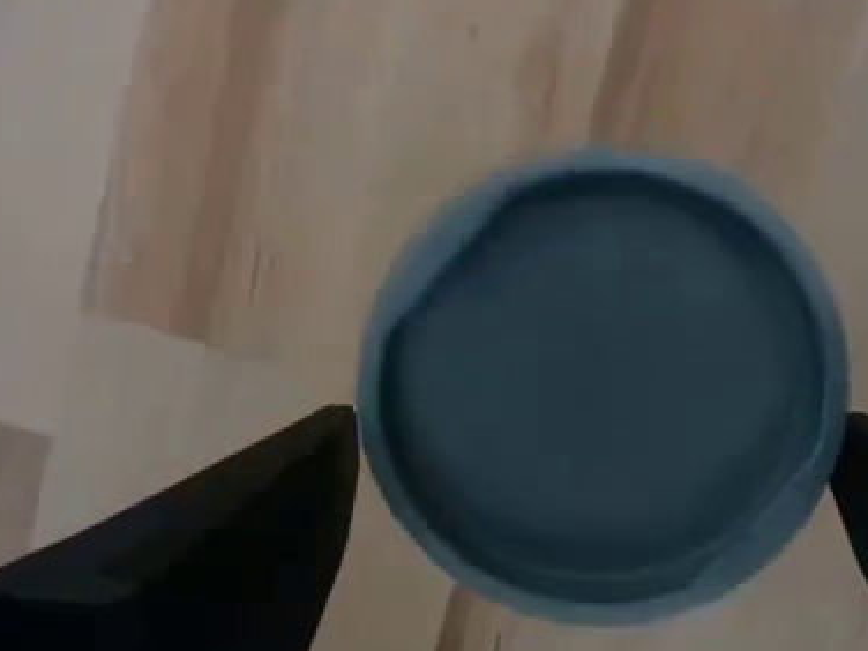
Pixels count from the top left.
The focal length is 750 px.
My fingers reach the grey-blue-topped can near x=601, y=365 once I move 0.002 meters to the left, 0.016 meters up and 0.004 meters back.
